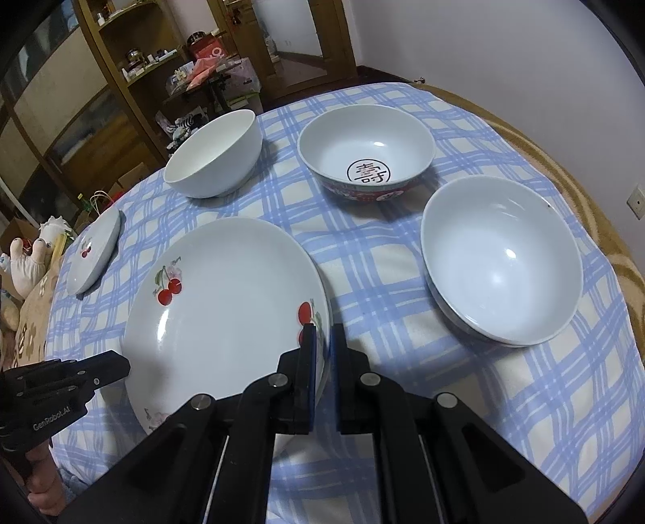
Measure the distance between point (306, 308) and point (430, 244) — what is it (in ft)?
0.271

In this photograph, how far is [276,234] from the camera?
0.166m

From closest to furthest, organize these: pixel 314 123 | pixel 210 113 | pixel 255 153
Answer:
pixel 314 123 < pixel 255 153 < pixel 210 113

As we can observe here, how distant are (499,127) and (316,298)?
36.2 cm

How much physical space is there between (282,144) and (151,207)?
0.219 meters

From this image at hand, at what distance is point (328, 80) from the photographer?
160.9 cm

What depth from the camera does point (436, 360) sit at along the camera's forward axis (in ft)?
0.422

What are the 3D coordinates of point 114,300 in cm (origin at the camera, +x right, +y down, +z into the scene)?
(-26.7, 4.3, 23.6)

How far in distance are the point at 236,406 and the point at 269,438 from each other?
19 millimetres

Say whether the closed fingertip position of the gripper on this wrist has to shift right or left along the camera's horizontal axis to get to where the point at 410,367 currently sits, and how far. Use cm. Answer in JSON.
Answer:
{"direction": "right", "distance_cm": 5.1}

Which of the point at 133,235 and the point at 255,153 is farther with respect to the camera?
the point at 133,235

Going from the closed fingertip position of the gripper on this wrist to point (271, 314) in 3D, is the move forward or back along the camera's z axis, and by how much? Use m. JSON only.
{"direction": "forward", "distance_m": 0.041}

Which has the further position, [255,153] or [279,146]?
[279,146]

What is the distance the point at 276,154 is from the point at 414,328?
26.0 cm

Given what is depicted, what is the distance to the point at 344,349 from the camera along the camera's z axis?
0.097 meters

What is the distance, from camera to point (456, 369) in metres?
0.123

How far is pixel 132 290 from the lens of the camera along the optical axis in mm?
232

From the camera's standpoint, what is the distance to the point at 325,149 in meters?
0.221

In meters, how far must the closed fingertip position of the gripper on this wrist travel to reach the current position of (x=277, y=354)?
0.045

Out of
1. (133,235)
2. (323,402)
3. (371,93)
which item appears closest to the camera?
(323,402)

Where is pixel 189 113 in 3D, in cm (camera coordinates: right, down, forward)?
(-81.4, -94.7, 114.9)

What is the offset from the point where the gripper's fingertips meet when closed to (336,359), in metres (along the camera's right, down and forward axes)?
(0.005, -0.001, -0.038)

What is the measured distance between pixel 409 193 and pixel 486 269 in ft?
0.312

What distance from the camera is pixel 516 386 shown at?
0.353 feet

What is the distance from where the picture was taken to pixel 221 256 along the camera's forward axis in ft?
0.638

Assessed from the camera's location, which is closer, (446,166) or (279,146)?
(446,166)

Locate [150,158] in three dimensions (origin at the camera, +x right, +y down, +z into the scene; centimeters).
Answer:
(-97.9, -62.0, 106.8)
